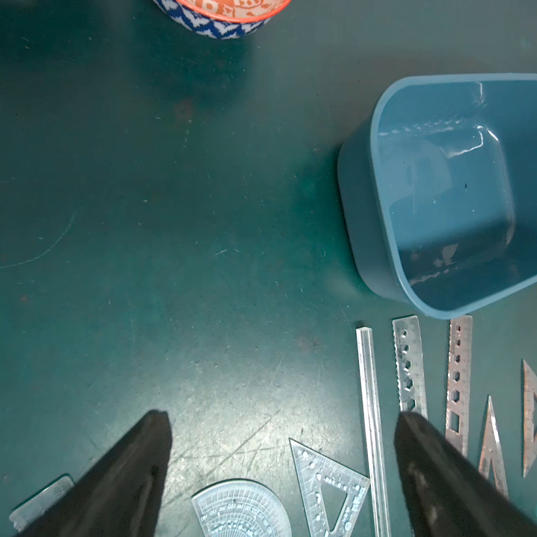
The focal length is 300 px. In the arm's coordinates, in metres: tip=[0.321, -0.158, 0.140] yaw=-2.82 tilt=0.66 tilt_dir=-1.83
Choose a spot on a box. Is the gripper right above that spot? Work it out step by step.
Box: at (354, 199)
Where the gripper would land: (213, 349)
Offset right in the picture ~ 0.099 m
Offset up in the picture ~ 0.103 m
Picture right, in the arm's axes = (cos(yaw), sin(yaw)) = (cos(-2.82), sin(-2.82)) = (-0.949, -0.316)
Picture up, in the arm's axes = (-sin(yaw), cos(yaw)) = (0.316, -0.949)
Move = offset right * picture right + offset up * picture up = 0.099 * (-0.949, -0.316) + 0.103 * (0.316, -0.949) = (-0.061, -0.129) m
Goal = tip + move = (0.321, -0.158) + (-0.061, -0.129) = (0.260, -0.287) m
Length of the move = sqrt((-0.061)**2 + (-0.129)**2) = 0.143 m
Lined up (within 0.02 m)? 0.143 >= 0.02, so no
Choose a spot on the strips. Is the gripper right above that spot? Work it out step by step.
Strips: at (410, 363)
Where the gripper would land: (213, 349)
Offset right in the picture ~ 0.183 m
Offset up in the picture ~ -0.027 m
Picture right, in the arm's axes = (cos(yaw), sin(yaw)) = (cos(-2.82), sin(-2.82)) = (-0.949, -0.316)
Picture up, in the arm's axes = (-sin(yaw), cos(yaw)) = (0.316, -0.949)
Move = offset right * picture right + offset up * picture up = 0.183 * (-0.949, -0.316) + (-0.027) * (0.316, -0.949) = (-0.182, -0.032) m
Goal = tip + move = (0.321, -0.158) + (-0.182, -0.032) = (0.139, -0.190) m
Length of the move = sqrt((-0.182)**2 + (-0.032)**2) = 0.185 m
Lined up (within 0.02 m)? 0.185 >= 0.02, so no
